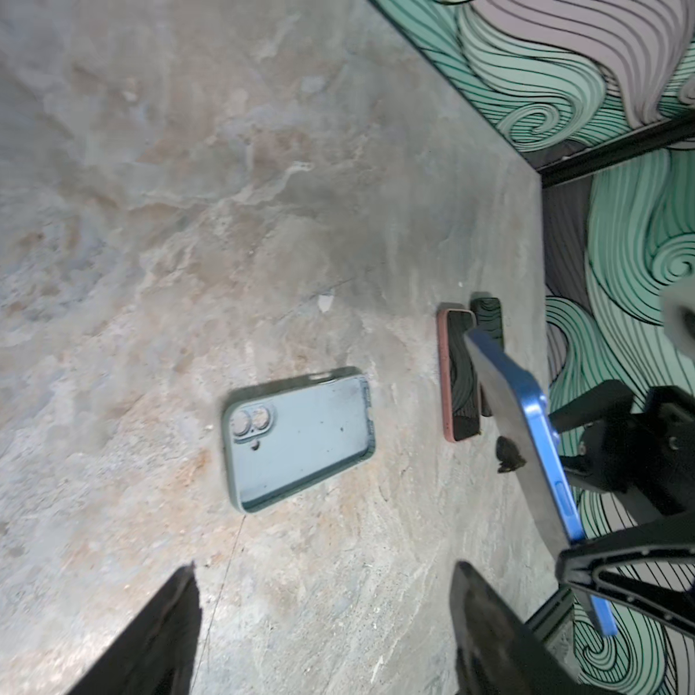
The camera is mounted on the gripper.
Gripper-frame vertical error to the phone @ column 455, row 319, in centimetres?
down: 8.6
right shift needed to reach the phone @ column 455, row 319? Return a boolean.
True
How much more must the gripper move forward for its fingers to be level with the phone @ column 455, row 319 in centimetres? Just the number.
37.7
